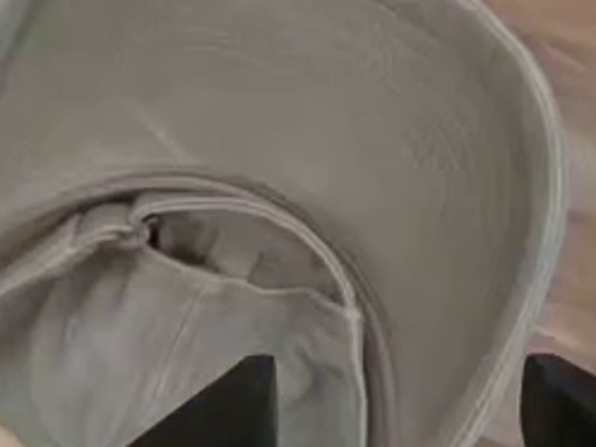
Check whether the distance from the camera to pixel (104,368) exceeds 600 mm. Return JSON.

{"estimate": false}

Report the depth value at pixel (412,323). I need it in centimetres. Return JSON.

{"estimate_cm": 21.8}

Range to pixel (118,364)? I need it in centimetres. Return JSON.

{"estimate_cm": 25.4}

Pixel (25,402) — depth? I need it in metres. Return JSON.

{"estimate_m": 0.266}

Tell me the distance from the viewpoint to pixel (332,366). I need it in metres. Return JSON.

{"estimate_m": 0.232}

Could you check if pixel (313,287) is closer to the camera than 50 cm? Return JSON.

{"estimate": true}

